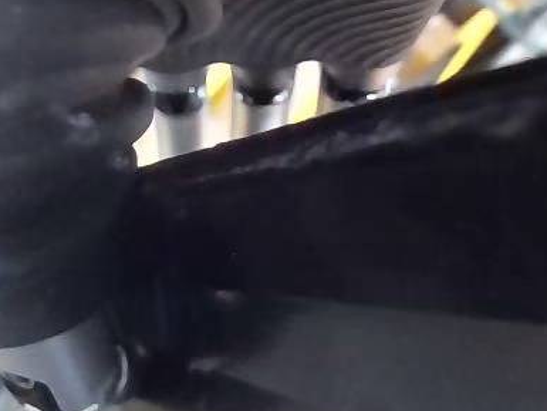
What's the distance from my viewpoint to the spot at 313,305 in mm? Answer: About 72 mm.
depth of the spot at 398,98
Measure in mm. Answer: About 51 mm.
How far away does the spot at 399,137 sit from the point where this was shot in mm? Answer: About 49 mm.
